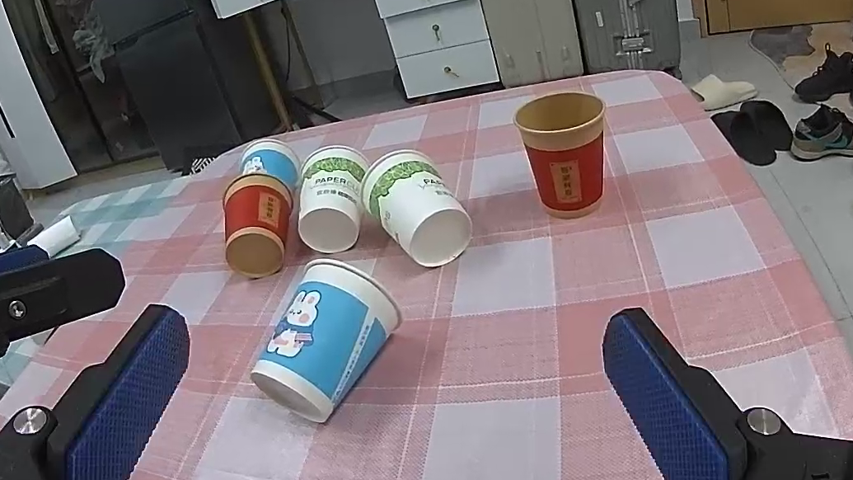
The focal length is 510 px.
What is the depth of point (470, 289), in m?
0.359
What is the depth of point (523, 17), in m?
1.592
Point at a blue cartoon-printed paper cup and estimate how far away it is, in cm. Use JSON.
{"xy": [338, 319], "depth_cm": 28.7}
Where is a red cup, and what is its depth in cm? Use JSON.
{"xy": [567, 163], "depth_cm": 36.5}
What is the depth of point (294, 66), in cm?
228.9
